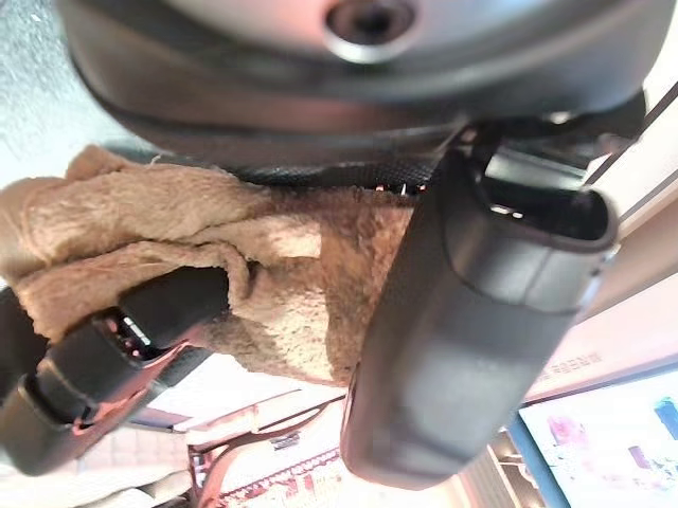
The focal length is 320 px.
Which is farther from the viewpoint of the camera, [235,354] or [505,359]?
[235,354]

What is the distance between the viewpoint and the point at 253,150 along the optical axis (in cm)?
6.0

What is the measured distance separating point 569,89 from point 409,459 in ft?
0.288

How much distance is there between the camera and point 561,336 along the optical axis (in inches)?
2.38

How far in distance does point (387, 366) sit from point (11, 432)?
0.119 meters

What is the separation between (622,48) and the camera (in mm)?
39

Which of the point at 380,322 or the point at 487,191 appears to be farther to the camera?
the point at 380,322

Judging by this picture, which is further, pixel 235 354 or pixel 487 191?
pixel 235 354

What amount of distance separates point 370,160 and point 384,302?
0.113 ft

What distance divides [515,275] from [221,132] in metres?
0.057

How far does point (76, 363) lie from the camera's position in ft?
0.284

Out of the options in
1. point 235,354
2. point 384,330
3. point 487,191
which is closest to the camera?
point 487,191

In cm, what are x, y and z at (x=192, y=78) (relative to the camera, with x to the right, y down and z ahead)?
(-2.3, -2.7, 4.6)

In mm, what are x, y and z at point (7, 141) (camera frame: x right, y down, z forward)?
(-602, -222, 546)

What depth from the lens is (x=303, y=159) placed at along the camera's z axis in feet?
0.202

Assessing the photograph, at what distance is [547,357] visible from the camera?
0.063m

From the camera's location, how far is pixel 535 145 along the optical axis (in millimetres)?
51

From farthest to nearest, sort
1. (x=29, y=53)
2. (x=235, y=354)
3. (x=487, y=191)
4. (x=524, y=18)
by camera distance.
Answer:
1. (x=29, y=53)
2. (x=235, y=354)
3. (x=487, y=191)
4. (x=524, y=18)

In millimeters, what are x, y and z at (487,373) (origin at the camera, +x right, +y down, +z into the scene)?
(28, 22, 67)

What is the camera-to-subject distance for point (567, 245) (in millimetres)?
51

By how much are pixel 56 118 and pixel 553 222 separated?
76.6cm

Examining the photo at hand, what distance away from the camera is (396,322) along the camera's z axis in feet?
0.241

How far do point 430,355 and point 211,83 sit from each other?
0.064 m
